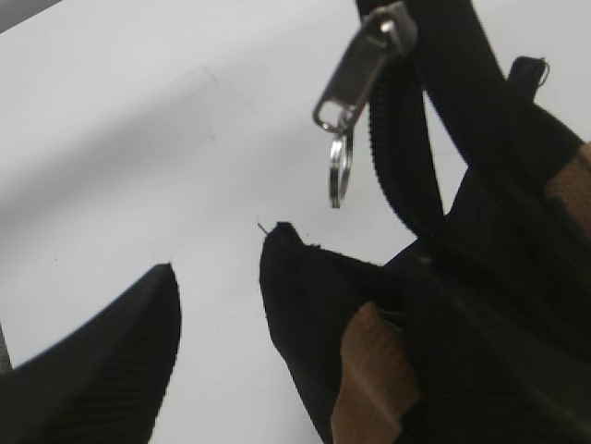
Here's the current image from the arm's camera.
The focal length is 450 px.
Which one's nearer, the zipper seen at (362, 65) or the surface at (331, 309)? the zipper seen at (362, 65)
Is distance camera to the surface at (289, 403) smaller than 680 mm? yes
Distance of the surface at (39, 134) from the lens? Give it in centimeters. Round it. 41 cm
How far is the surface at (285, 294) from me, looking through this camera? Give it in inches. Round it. 6 in
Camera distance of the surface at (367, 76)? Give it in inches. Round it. 3 in
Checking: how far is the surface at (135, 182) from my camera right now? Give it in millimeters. 374 mm
